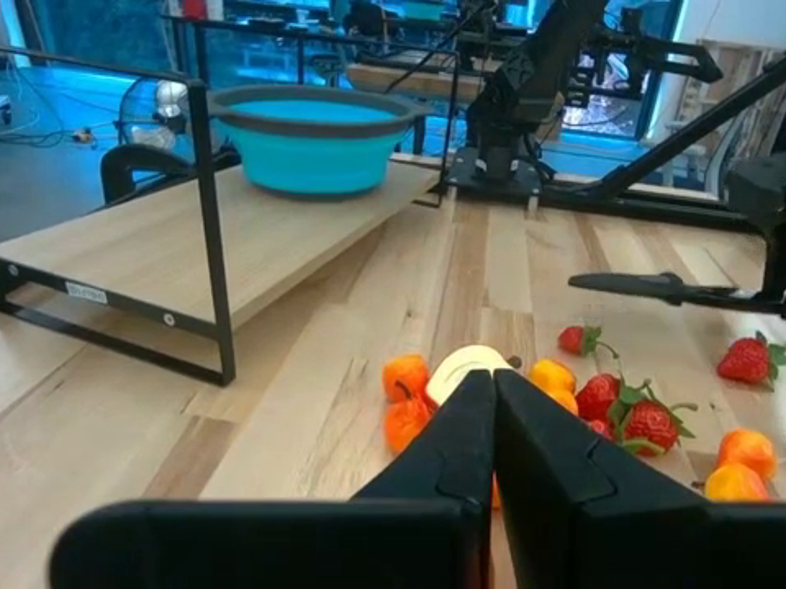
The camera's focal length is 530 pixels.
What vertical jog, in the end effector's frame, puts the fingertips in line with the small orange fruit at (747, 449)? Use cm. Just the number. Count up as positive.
-12.6
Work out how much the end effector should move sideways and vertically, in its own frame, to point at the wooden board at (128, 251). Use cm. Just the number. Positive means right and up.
-24.9, -4.3
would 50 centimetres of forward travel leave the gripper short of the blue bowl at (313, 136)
nope
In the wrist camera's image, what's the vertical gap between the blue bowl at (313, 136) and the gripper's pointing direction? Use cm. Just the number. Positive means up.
3.2
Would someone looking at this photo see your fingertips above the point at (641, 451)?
yep
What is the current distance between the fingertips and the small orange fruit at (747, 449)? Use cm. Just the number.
25.5
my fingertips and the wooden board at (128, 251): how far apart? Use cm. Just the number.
37.8
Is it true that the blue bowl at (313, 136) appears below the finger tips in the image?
nope
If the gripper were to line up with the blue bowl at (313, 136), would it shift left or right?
left
